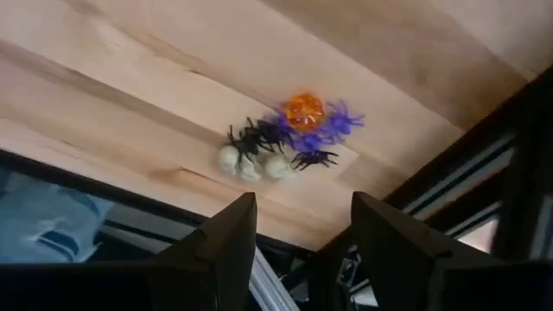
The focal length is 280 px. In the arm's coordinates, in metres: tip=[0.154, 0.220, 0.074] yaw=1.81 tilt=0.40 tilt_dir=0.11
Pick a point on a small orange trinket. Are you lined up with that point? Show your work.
Small orange trinket: at (302, 109)
Spot straight below the gripper: (307, 94)
Gap right in the image ≈ -0.002 m
Gap up in the image ≈ -0.009 m
Image right, in the arm's axes = (cos(yaw), sin(yaw)) = (cos(1.81), sin(1.81)) = (-0.237, 0.972)
Image up, in the arm's axes = (-sin(yaw), cos(yaw)) = (-0.972, -0.237)
Move = gap right × image right + gap up × image up = -0.002 × (-0.237, 0.972) + (-0.009) × (-0.972, -0.237) = (0.009, 0.000) m
New position = tip + move = (0.154, 0.220) + (0.009, 0.000) = (0.163, 0.220) m
Distance to move = √(0.009² + 0.000²) = 0.009 m
Lined up (within 0.02 m)? 0.009 < 0.02, so yes
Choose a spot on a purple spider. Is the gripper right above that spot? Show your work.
Purple spider: at (337, 128)
Spot straight below the gripper: (307, 94)
Gap right in the image ≈ 0.021 m
Gap up in the image ≈ -0.024 m
Image right, in the arm's axes = (cos(yaw), sin(yaw)) = (cos(1.81), sin(1.81)) = (-0.237, 0.972)
Image up, in the arm's axes = (-sin(yaw), cos(yaw)) = (-0.972, -0.237)
Move = gap right × image right + gap up × image up = 0.021 × (-0.237, 0.972) + (-0.024) × (-0.972, -0.237) = (0.018, 0.026) m
New position = tip + move = (0.154, 0.220) + (0.018, 0.026) = (0.172, 0.246) m
Distance to move = √(0.018² + 0.026²) = 0.032 m
Lined up (within 0.02 m)? 0.032 ≥ 0.02, so no
